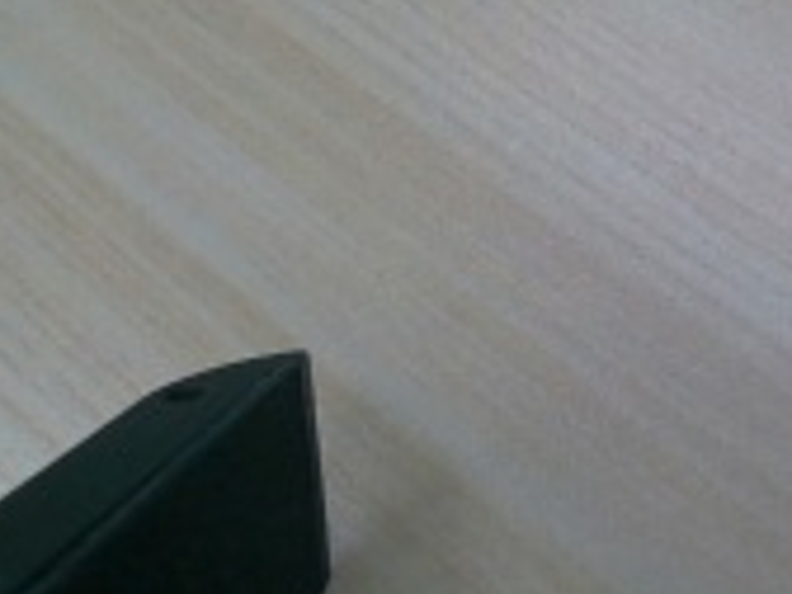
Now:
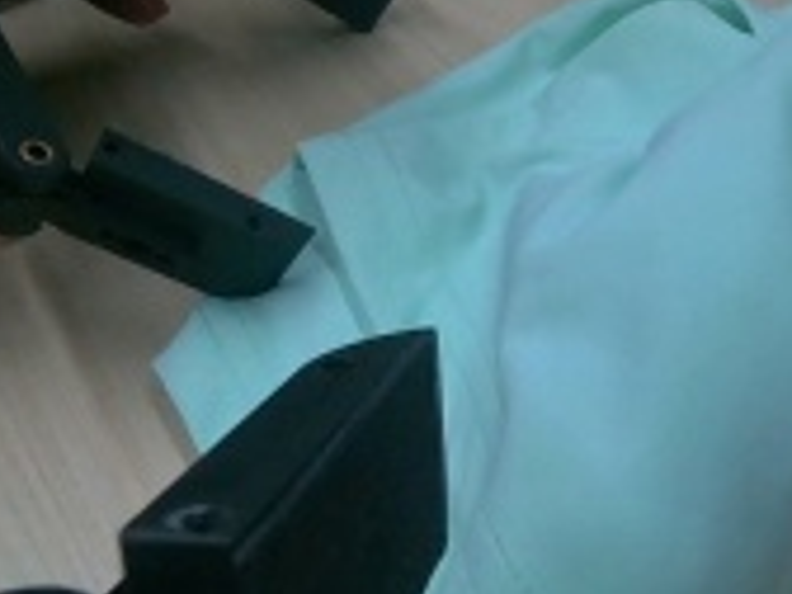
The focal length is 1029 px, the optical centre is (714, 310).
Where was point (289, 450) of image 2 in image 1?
on the gripper
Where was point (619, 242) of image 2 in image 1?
out of view
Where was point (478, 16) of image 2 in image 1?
out of view
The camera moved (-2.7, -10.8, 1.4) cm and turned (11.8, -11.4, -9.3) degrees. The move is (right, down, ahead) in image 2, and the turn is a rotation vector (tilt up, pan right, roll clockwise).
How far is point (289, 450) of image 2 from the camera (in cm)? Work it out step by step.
Match in image 1: it moves with the camera, so can't triangulate
Depth ~ 7.2 cm
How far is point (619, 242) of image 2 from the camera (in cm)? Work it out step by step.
Match in image 1: out of view, so can't triangulate
Depth ~ 15.7 cm
